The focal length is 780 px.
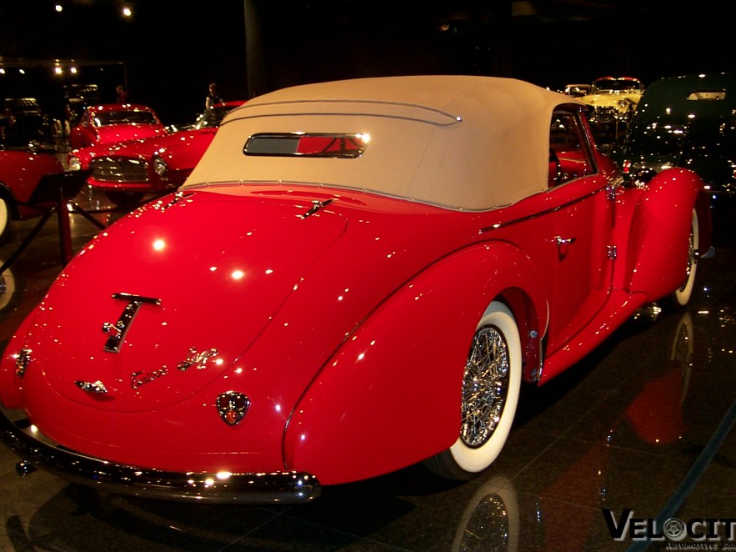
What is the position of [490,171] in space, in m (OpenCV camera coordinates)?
(0.54, -0.46, 3.46)

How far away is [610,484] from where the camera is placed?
3.20 meters

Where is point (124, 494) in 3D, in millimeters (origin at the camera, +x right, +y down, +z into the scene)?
(-784, 705, 2483)

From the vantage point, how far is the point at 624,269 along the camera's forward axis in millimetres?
4486

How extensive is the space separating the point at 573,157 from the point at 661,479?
8.90ft

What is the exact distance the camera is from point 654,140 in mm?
8277

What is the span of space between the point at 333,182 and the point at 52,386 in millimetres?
1465

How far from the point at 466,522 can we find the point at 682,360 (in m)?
2.32

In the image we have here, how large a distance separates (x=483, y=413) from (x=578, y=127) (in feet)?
6.74

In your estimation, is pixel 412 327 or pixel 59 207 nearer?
pixel 412 327

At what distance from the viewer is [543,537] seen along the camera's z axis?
2.81m

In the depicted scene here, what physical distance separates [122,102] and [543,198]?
1797 cm

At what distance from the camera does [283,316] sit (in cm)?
267

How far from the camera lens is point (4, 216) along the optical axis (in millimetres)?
8370

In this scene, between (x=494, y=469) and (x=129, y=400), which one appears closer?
(x=129, y=400)

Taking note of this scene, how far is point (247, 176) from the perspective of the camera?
378cm

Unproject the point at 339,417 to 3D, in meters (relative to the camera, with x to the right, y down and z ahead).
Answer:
(-0.09, 0.45, 2.48)

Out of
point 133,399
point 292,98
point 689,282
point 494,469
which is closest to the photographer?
point 133,399

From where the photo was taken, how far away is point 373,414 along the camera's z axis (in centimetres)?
253

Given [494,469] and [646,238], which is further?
[646,238]

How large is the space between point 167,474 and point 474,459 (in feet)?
4.19

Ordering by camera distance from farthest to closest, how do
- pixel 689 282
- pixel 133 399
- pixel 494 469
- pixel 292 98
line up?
pixel 689 282 → pixel 292 98 → pixel 494 469 → pixel 133 399

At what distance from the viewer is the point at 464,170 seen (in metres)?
3.38
